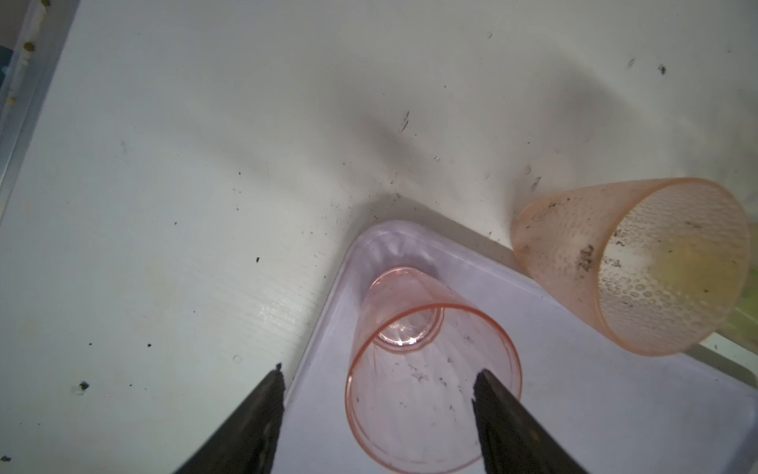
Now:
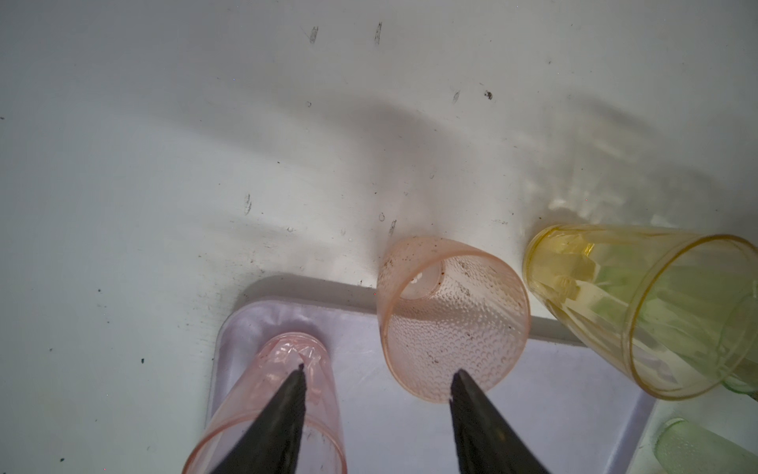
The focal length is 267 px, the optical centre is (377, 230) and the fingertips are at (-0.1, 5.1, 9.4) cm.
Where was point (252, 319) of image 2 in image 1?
[376, 243]
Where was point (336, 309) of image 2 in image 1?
[470, 252]
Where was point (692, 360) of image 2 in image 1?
out of view
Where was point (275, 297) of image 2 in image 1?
[413, 222]
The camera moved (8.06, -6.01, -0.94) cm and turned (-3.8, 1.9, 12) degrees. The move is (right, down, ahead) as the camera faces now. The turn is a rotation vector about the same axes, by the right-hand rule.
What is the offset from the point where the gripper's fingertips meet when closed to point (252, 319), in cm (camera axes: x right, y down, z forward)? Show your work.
Match in image 1: (376, 243)
Lens distortion: small
Corrected for the turn = (376, 243) rotated by (3.8, -1.9, -12) degrees = (368, 226)
Parallax in x = 368 − 252 = 116 px
Pixels from centre = 368 − 377 = -9 px
Depth = (focal length × move right − pixels from centre × move ahead) ÷ parallax = (267 × 8.06 − (-9) × (-0.94)) ÷ 116 = (2152.02 − 8.46) ÷ 116 = 2143.56 ÷ 116 = 18.5 cm
Right of the camera ≈ -8.7 cm
Down from the camera ≈ 5.7 cm
From the fingertips = (right, down, depth) − fingertips = (-8.7, 5.7, 18.5) − (-0.1, 5.1, 9.4) = (-8.6, 0.6, 9.1) cm
Would closing now pinch that exact spot? no
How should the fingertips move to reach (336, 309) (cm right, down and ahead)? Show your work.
Match in image 1: (470, 252)
Lens distortion: small
Corrected for the turn = (470, 252) rotated by (3.8, -1.9, -12) degrees = (461, 216)
Parallax in x = 461 − 336 = 125 px
Pixels from centre = 461 − 377 = 84 px
Depth = (focal length × move right − pixels from centre × move ahead) ÷ parallax = (267 × 8.06 − 84 × (-0.94)) ÷ 125 = (2152.02 − (-78.96)) ÷ 125 = 2230.98 ÷ 125 = 17.8 cm
Right of the camera ≈ -2.8 cm
Down from the camera ≈ 4.9 cm
From the fingertips = (right, down, depth) − fingertips = (-2.8, 4.9, 17.8) − (-0.1, 5.1, 9.4) = (-2.7, -0.2, 8.4) cm
Would closing now pinch that exact spot? no
